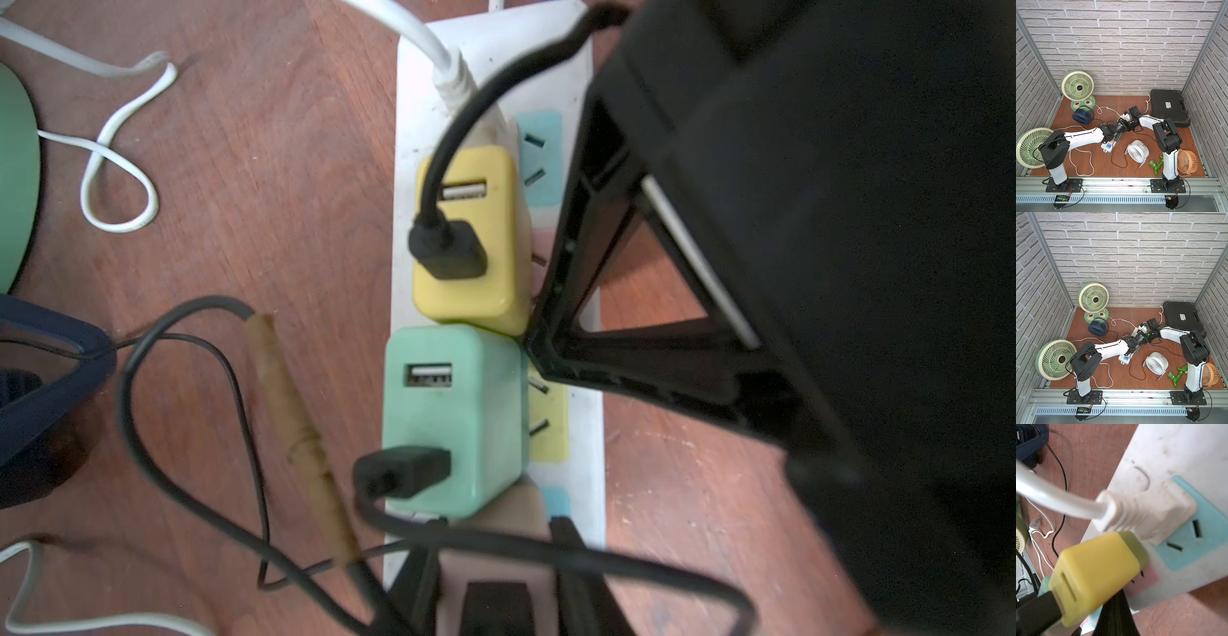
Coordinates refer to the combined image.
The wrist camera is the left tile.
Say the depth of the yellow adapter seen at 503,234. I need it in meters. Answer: It's 0.090m away.
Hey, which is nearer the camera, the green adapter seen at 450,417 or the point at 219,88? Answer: The green adapter seen at 450,417 sits closer.
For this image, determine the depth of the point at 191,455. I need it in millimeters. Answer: I'd say 190mm.
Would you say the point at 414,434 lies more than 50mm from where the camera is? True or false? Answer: True.
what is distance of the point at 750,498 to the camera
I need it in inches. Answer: Roughly 5.2in from the viewpoint.
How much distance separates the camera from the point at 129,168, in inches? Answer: I'd say 8.4in.
